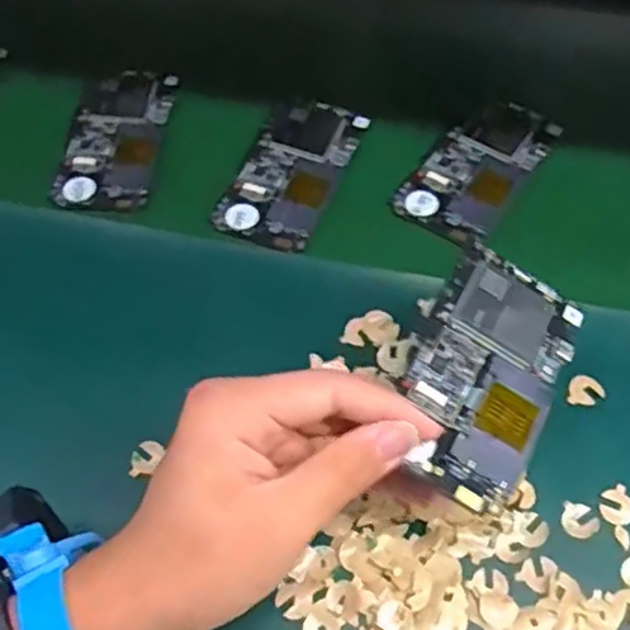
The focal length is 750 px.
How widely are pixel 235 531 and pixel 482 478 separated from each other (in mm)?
107

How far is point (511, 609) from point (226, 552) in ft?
0.529

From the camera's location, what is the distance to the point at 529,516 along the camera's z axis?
0.376 meters

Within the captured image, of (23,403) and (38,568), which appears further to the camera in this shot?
(23,403)

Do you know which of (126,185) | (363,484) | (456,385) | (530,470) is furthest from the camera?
(126,185)

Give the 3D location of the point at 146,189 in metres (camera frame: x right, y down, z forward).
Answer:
(-0.112, -0.082, 0.507)

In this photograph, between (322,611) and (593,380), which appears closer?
(322,611)

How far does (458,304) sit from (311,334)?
11.2cm

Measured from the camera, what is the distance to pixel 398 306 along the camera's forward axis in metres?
0.434

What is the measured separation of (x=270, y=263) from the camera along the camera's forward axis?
1.476 feet

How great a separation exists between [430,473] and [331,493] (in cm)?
4.8

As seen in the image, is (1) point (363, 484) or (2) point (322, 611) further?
(2) point (322, 611)

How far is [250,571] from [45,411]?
0.833 metres

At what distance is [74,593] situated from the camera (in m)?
0.287

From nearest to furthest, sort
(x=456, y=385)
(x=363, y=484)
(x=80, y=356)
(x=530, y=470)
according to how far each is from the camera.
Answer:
1. (x=363, y=484)
2. (x=456, y=385)
3. (x=530, y=470)
4. (x=80, y=356)

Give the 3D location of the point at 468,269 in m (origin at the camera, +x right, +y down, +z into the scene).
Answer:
(0.073, -0.021, 0.361)

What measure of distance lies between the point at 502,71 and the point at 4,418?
2.506 ft

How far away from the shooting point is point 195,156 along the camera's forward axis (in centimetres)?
51.8

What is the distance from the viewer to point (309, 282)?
0.443 m

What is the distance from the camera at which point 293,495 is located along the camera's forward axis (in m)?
0.277

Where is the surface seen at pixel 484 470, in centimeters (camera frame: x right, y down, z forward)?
(7.1, 6.5, 30.9)

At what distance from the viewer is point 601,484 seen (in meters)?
0.385

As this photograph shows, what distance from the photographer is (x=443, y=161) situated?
51.0 centimetres
